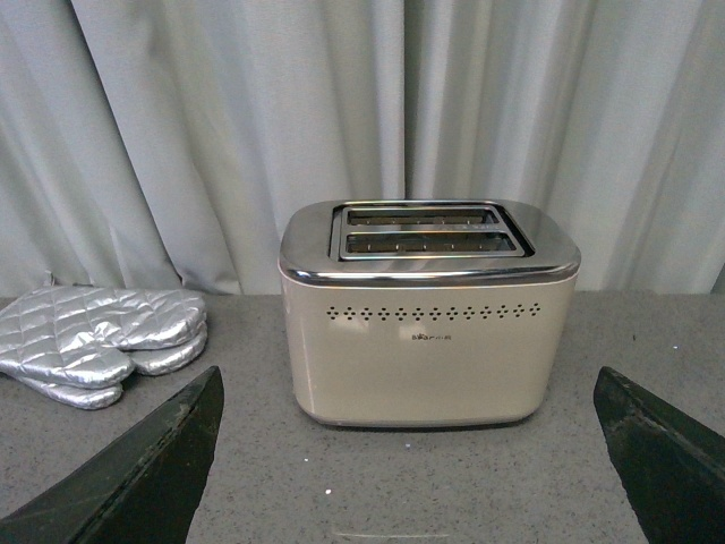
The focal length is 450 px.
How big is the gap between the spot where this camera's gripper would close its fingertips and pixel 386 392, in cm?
30.9

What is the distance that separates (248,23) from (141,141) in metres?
0.177

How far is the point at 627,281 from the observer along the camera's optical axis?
2.235 feet

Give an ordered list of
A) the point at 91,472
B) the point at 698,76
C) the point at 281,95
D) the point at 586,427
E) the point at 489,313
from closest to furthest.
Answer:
1. the point at 91,472
2. the point at 489,313
3. the point at 586,427
4. the point at 281,95
5. the point at 698,76

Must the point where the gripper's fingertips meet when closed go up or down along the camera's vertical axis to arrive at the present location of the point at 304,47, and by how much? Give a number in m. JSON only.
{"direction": "up", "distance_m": 0.263}

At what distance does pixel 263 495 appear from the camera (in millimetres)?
377

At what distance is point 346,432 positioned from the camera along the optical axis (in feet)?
1.427

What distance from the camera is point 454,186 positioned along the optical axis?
2.025 feet

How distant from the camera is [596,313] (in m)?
0.606

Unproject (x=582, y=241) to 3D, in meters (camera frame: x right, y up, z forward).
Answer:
(0.312, 0.050, 0.638)

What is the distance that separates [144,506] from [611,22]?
632mm

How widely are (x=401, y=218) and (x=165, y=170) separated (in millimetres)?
286

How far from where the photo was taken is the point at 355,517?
36.2cm

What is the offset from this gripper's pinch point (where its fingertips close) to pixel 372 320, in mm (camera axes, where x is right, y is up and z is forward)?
(-1, -11, 255)

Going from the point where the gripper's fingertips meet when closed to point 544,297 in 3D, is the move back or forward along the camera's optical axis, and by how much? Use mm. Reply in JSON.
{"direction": "forward", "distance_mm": 252}

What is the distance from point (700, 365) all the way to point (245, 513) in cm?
51.5

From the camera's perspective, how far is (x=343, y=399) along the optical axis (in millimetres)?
406

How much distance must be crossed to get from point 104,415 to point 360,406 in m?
0.266

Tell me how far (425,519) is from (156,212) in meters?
0.453

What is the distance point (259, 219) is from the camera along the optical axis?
61.0 cm

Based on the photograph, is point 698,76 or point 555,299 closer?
point 555,299

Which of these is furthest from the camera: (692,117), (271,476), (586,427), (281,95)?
(692,117)

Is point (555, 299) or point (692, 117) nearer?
point (555, 299)

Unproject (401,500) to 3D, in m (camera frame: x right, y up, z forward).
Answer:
(0.032, -0.186, 0.374)

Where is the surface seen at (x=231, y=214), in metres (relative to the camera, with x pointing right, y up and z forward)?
(-0.177, 0.084, 0.607)

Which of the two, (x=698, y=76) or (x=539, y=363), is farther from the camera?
(x=698, y=76)

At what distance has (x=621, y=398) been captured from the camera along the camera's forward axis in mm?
90
